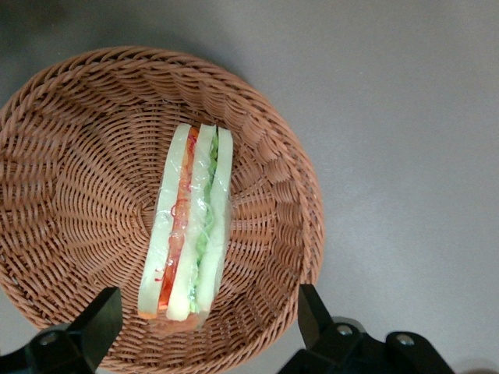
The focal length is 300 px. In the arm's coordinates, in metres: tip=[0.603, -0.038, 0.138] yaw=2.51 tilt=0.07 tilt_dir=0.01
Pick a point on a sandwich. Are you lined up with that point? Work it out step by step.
Sandwich: pixel (190, 223)
Spot straight below the gripper: (244, 220)
Offset right in the image ≈ -0.031 m
Offset up in the image ≈ 0.022 m
Image right, in the arm's axes = (cos(yaw), sin(yaw)) = (cos(2.51), sin(2.51)) = (-0.807, 0.590)
Image up, in the arm's axes = (-sin(yaw), cos(yaw)) = (-0.590, -0.807)
Move = offset right × image right + offset up × image up = -0.031 × (-0.807, 0.590) + 0.022 × (-0.590, -0.807) = (0.012, -0.036) m
Goal = tip + move = (0.603, -0.038) + (0.012, -0.036) = (0.615, -0.074) m
Distance to move = √(0.012² + (-0.036)²) = 0.038 m
Lined up (within 0.02 m)? 0.038 ≥ 0.02, so no
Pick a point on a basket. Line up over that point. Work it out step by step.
Basket: pixel (71, 125)
Spot straight below the gripper: (244, 220)
Offset right in the image ≈ -0.151 m
Offset up in the image ≈ 0.089 m
Image right, in the arm's axes = (cos(yaw), sin(yaw)) = (cos(2.51), sin(2.51)) = (-0.807, 0.590)
Image up, in the arm's axes = (-sin(yaw), cos(yaw)) = (-0.590, -0.807)
Move = offset right × image right + offset up × image up = -0.151 × (-0.807, 0.590) + 0.089 × (-0.590, -0.807) = (0.069, -0.161) m
Goal = tip + move = (0.603, -0.038) + (0.069, -0.161) = (0.672, -0.199) m
Distance to move = √(0.069² + (-0.161)²) = 0.175 m
Lined up before the move (within 0.02 m)? 0.175 ≥ 0.02, so no
